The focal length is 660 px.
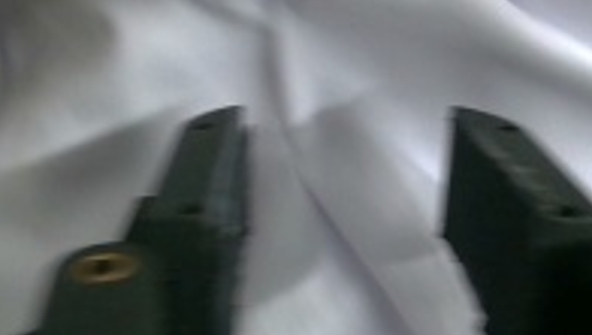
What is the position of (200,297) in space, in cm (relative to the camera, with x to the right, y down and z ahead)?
(-1.1, 1.5, 7.8)

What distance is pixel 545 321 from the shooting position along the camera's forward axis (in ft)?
0.258

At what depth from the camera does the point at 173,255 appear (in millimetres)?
78

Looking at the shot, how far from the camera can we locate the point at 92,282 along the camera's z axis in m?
0.067

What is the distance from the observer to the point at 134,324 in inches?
2.47

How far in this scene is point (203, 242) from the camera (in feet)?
0.254

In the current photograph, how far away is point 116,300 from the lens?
6.5 centimetres

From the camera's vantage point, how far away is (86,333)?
0.200 feet

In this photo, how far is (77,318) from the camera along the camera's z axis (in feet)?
0.205

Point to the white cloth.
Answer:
(557,61)
